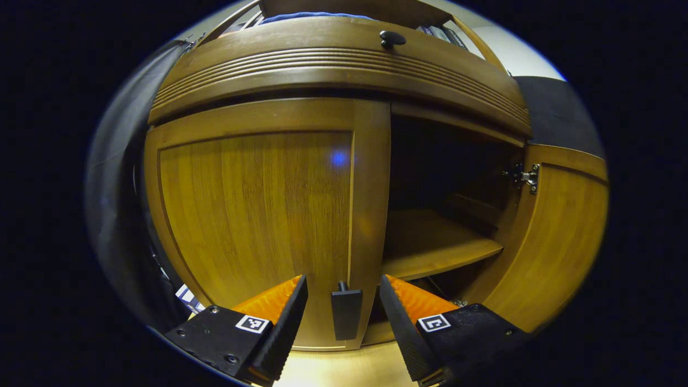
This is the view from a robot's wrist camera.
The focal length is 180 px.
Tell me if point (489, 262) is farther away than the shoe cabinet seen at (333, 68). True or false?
true

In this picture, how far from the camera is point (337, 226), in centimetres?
Roughly 15.1 cm from the viewpoint.

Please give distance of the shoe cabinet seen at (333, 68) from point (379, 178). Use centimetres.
I'd say 11.3 cm.

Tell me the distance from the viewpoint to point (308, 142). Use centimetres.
It's roughly 12.8 cm from the lens.

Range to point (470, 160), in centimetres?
Depth: 31.7 cm.

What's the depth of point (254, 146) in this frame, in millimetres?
I'd say 122 mm.

